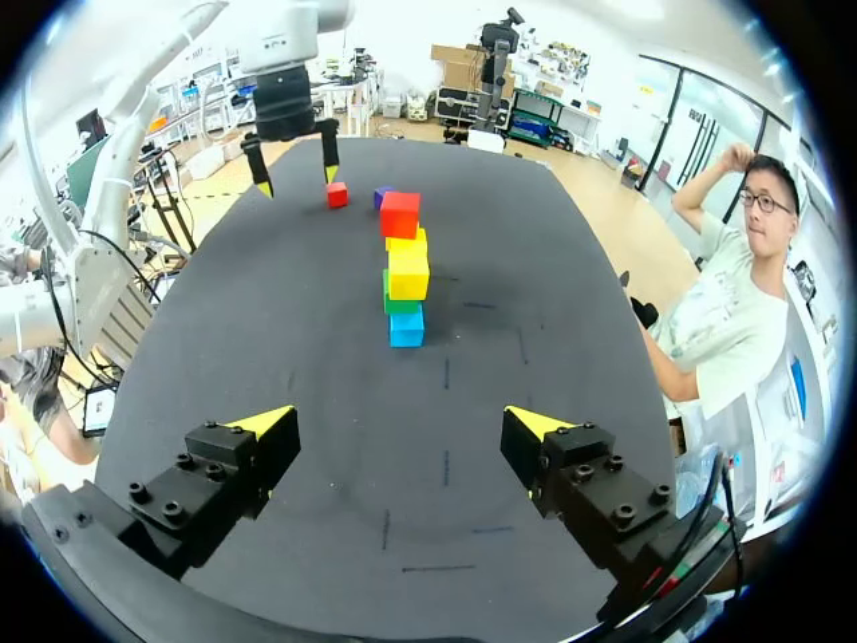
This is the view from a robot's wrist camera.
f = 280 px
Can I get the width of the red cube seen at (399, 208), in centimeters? Just about 3.0 centimeters.
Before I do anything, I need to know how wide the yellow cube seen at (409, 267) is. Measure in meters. Around 0.030 meters, I'd say.
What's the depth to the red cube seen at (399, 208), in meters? 0.216 meters or so.
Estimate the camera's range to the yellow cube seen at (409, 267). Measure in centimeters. It's roughly 21.6 centimeters from the lens.
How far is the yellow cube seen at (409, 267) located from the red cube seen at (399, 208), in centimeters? I'd say 4.9 centimeters.
